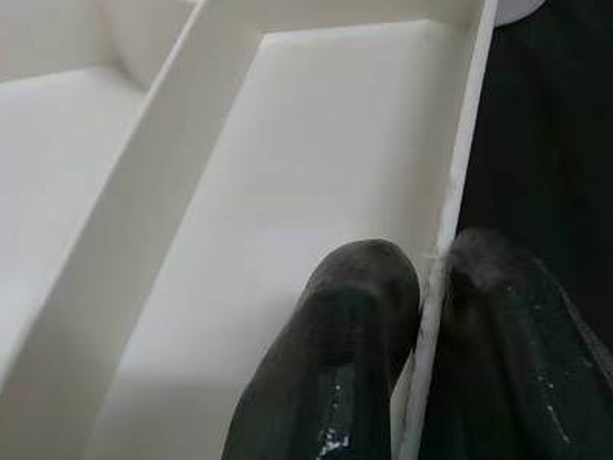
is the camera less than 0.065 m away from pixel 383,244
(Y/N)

N

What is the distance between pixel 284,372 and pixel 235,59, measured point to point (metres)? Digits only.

0.117

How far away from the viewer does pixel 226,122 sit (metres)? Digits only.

0.171

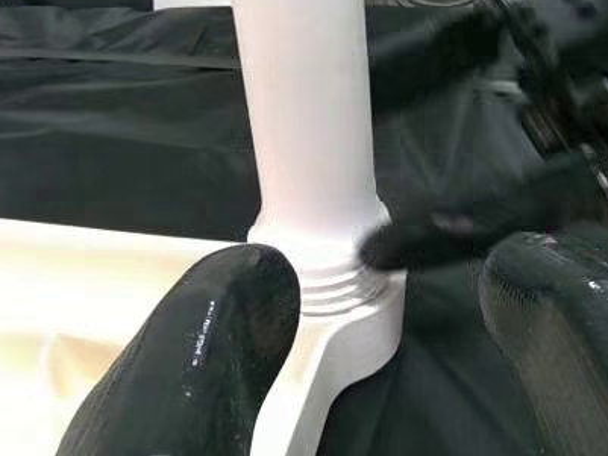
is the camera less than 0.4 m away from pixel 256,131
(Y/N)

Y

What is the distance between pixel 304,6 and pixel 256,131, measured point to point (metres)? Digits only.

0.044

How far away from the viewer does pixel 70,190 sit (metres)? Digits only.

0.331

